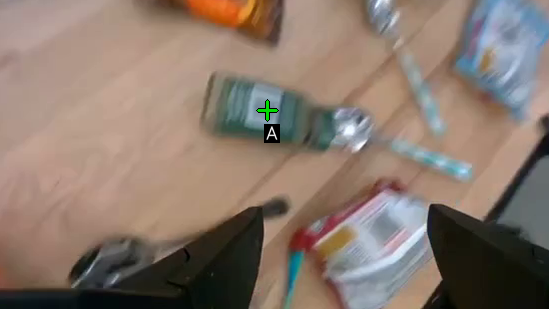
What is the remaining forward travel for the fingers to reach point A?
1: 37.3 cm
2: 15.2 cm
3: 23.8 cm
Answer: 2: 15.2 cm
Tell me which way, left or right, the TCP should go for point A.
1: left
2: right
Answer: 1: left
